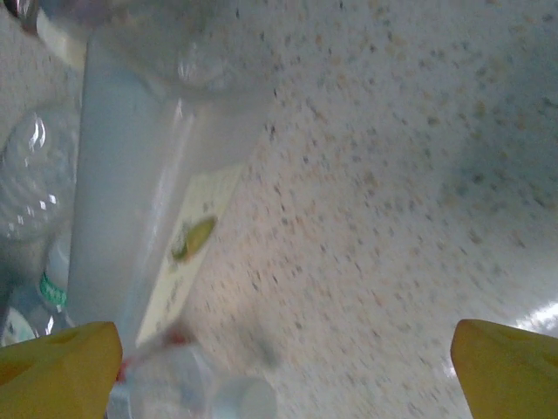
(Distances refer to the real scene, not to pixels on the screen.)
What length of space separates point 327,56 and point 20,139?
171mm

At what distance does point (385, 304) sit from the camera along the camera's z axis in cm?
14.8

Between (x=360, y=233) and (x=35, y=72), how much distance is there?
0.253 meters

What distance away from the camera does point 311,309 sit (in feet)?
0.565

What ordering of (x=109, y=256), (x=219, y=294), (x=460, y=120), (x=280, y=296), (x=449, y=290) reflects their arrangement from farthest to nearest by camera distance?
(x=219, y=294) → (x=280, y=296) → (x=109, y=256) → (x=449, y=290) → (x=460, y=120)

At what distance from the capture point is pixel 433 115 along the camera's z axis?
0.114 m

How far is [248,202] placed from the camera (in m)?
0.172

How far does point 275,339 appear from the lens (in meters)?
0.195

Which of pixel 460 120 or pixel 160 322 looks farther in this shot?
pixel 160 322

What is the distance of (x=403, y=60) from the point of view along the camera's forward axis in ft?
0.374

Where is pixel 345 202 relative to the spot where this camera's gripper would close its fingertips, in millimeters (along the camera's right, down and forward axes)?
(26, -39, 50)

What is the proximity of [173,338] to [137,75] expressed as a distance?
0.201m

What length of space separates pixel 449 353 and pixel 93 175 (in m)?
0.164

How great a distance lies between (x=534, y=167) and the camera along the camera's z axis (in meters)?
0.104

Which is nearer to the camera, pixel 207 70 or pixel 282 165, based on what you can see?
pixel 207 70

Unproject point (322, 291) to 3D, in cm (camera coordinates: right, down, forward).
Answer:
(2.0, 3.8, 16.5)

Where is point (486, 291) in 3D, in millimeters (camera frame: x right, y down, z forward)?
(75, 29, 124)

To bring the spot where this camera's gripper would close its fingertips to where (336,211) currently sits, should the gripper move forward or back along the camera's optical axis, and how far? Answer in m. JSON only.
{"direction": "forward", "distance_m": 0.053}

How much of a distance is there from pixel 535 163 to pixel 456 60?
1.58 inches

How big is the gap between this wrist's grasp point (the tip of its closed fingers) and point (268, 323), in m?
0.105

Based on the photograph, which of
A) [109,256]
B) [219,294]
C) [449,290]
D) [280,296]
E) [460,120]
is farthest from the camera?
[219,294]

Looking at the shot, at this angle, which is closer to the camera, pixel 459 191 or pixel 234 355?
pixel 459 191

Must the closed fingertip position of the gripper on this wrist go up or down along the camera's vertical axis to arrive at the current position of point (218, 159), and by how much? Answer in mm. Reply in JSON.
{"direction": "up", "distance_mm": 55}

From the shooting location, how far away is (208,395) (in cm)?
19.6

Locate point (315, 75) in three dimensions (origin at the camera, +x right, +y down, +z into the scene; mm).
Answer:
(14, -53, 132)

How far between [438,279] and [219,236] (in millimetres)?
114

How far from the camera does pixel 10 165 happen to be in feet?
0.641
